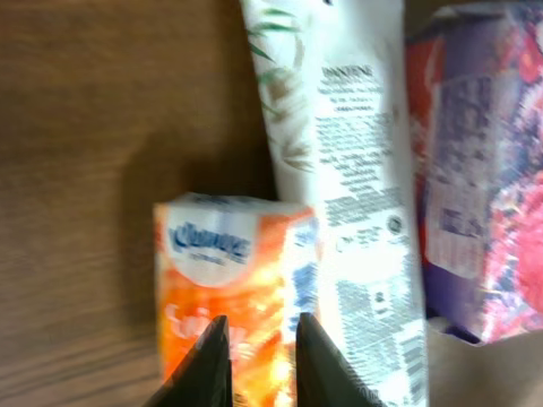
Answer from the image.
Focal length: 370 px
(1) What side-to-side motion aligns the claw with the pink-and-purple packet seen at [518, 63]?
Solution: Right 85 mm.
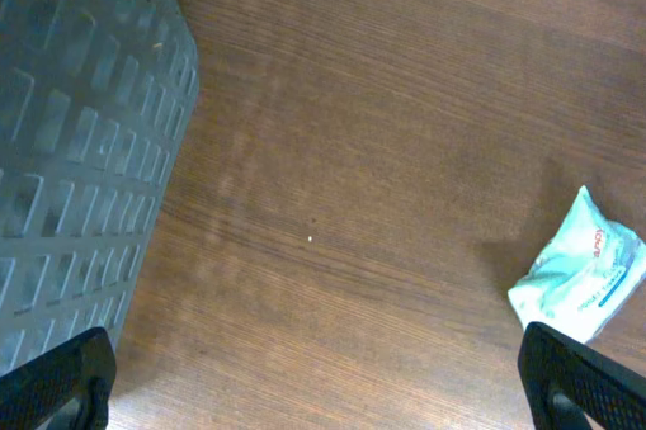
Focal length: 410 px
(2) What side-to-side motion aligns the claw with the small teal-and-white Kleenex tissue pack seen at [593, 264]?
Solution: Right 204 mm.
